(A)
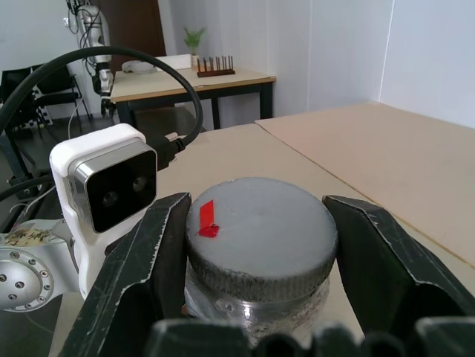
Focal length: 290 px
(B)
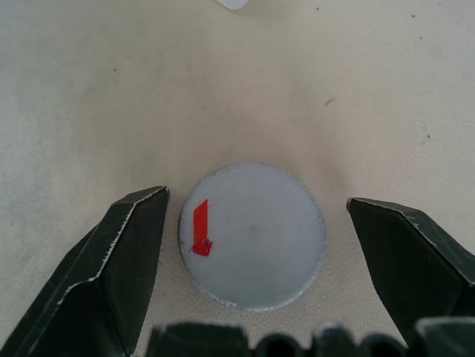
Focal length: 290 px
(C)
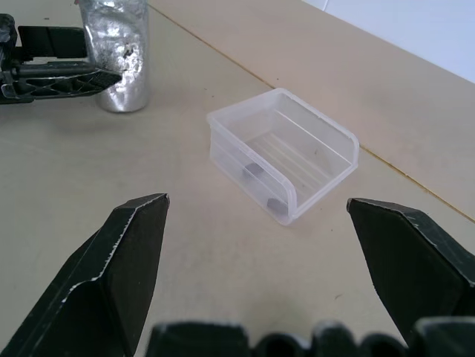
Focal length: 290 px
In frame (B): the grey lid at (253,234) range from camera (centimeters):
9
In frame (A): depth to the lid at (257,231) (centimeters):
9
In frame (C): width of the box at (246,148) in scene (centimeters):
11
